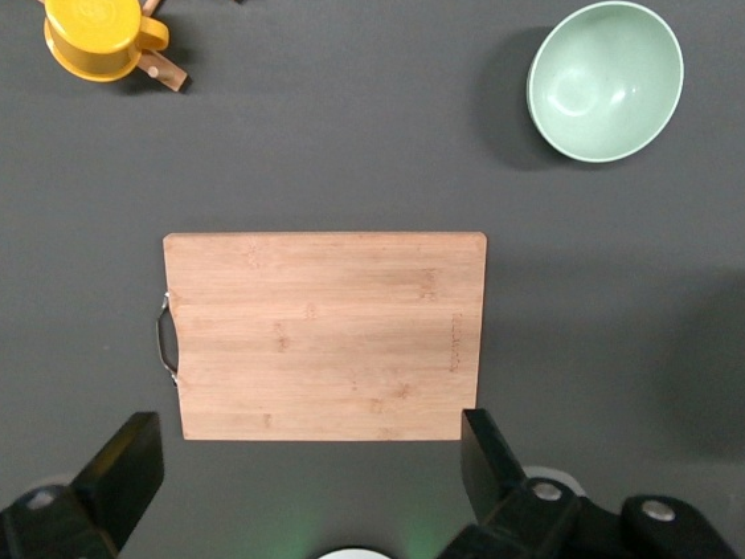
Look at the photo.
The wooden cutting board at (316, 335) is roughly 12.7 inches across.
The mint-green bowl at (604, 84) and the yellow cup at (98, 31) differ in depth, and the closer of them is the yellow cup.
The z-distance from the camera to the wooden cutting board at (316, 335) is 21.6 inches.
